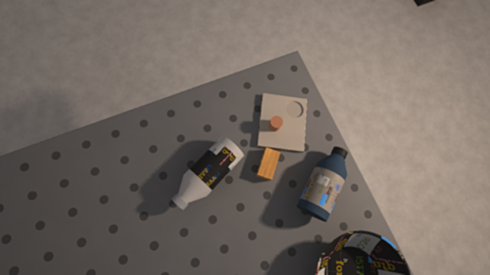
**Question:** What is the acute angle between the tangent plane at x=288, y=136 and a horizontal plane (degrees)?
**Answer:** 0

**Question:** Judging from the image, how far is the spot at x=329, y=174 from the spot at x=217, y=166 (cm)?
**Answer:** 20.8

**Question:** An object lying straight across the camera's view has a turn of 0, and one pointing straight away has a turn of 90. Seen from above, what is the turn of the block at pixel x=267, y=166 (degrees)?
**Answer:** 71

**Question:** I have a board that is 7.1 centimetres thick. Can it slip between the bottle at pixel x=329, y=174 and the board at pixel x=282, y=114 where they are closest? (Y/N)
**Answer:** N

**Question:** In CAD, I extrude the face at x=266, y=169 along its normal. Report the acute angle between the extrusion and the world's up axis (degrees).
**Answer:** 0

